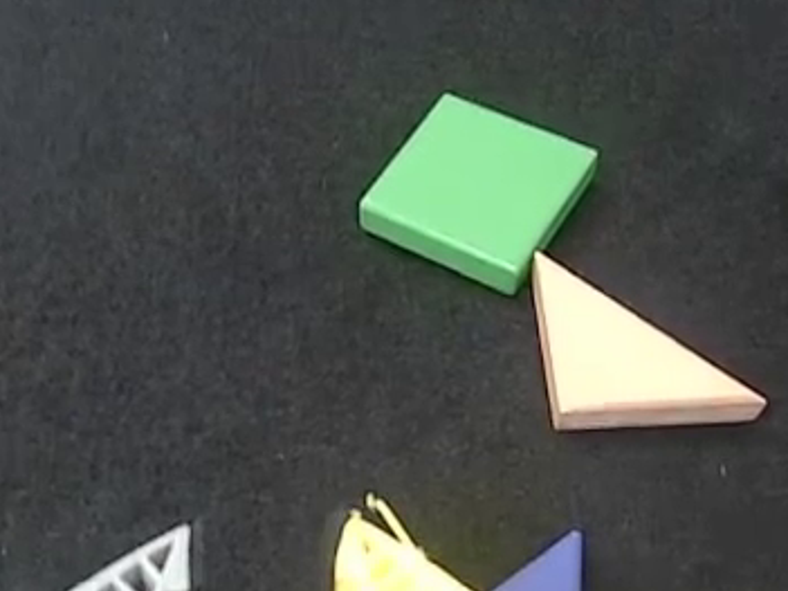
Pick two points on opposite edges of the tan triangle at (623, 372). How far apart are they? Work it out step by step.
Physical span ~ 2.2 cm
Edges: (586, 430), (653, 326)
Apparent span = sqrt((653 - 586)**2 + (430 - 326)**2) = 124 px
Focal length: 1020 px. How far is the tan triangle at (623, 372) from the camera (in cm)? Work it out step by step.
Depth = focal length * physical span / apparent span = 1020 * 2.2 / 124 = 18.1 cm
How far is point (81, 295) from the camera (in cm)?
20.9
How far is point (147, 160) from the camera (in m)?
0.225
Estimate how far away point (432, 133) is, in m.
0.211
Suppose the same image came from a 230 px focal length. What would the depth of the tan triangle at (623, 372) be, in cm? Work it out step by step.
Depth = focal length * physical span / apparent span = 230 * 2.2 / 124 = 4.1 cm
